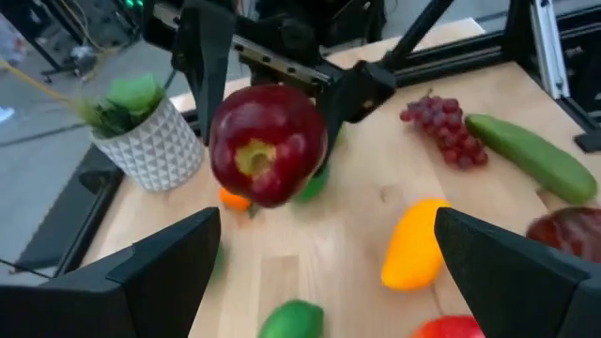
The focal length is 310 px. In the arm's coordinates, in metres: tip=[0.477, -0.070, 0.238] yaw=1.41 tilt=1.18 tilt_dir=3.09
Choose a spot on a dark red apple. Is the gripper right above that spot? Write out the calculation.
Dark red apple: pixel (568, 229)
Where the gripper would land: below the image
Gap right in the image: about 0.167 m
Gap up in the image: about 0.078 m
Image right, in the arm's axes = (cos(yaw), sin(yaw)) = (cos(1.41), sin(1.41)) = (0.160, 0.987)
Image up, in the arm's axes = (-sin(yaw), cos(yaw)) = (-0.987, 0.160)
Move = gap right * image right + gap up * image up = 0.167 * (0.160, 0.987) + 0.078 * (-0.987, 0.160) = (-0.050, 0.177) m
Goal = tip + move = (0.477, -0.070) + (-0.050, 0.177) = (0.427, 0.107) m
Distance to move = sqrt((-0.050)^2 + 0.177^2) = 0.184 m
Lined up (within 0.02 m)? 0.184 >= 0.02, so no
